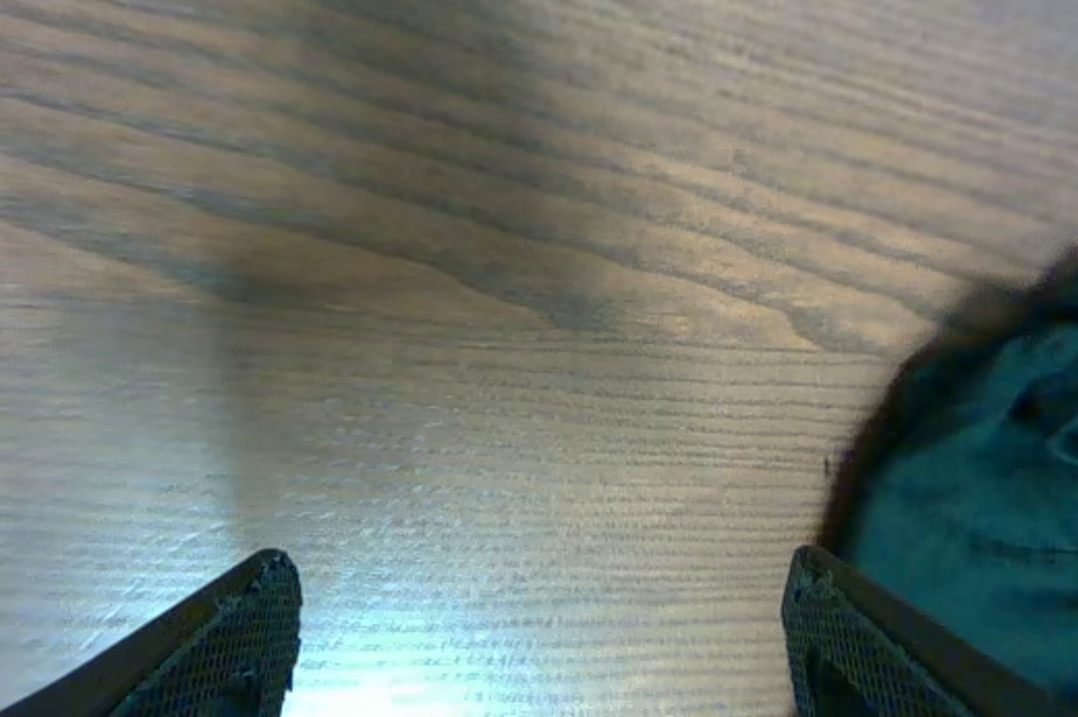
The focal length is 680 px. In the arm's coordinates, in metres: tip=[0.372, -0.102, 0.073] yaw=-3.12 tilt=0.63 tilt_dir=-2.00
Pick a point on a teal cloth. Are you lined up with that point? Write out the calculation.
Teal cloth: at (1018, 527)
Spot straight below the gripper: (430, 507)
Error right in the image ≈ 0.191 m
Error up in the image ≈ -0.012 m
Image right, in the arm's axes = (cos(yaw), sin(yaw)) = (cos(-3.12), sin(-3.12)) = (-1.000, -0.022)
Image up, in the arm's axes = (-sin(yaw), cos(yaw)) = (0.022, -1.000)
Move = error right · image right + error up · image up = 0.191 · (-1.000, -0.022) + (-0.012) · (0.022, -1.000) = (-0.191, 0.008) m
Goal = tip + move = (0.372, -0.102) + (-0.191, 0.008) = (0.181, -0.094) m
Length of the move = √((-0.191)² + 0.008²) = 0.191 m
Lined up (within 0.02 m)? 0.191 ≥ 0.02, so no
